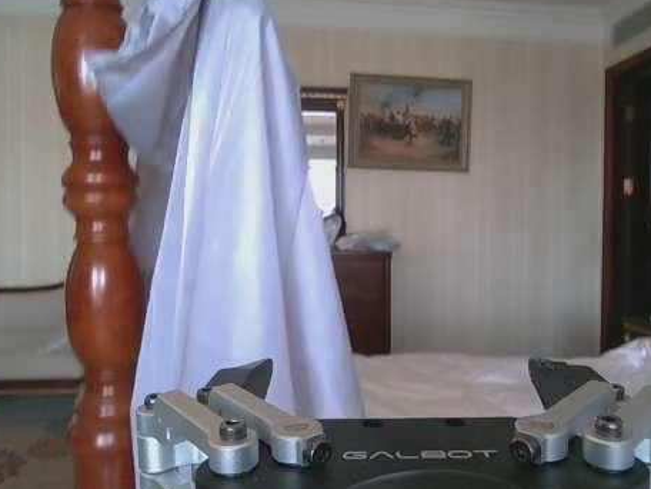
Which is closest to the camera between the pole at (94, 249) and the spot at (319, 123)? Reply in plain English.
The nearer to the camera, of the pole at (94, 249) and the spot at (319, 123), is the pole at (94, 249).

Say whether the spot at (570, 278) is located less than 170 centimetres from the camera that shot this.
nope

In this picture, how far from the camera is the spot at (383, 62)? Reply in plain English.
In camera coordinates, the spot at (383, 62) has a depth of 366 centimetres.

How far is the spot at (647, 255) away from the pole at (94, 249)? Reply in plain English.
A straight line from the spot at (647, 255) to the pole at (94, 249) would be 389 centimetres long.

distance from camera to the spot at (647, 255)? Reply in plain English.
Relative to the camera, the spot at (647, 255) sits at a depth of 363 centimetres.

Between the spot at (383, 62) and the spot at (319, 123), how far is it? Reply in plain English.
The spot at (383, 62) lies at a distance from the spot at (319, 123) of about 60 centimetres.

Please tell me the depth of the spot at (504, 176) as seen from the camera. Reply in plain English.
From the viewpoint of this photo, the spot at (504, 176) is 373 centimetres away.

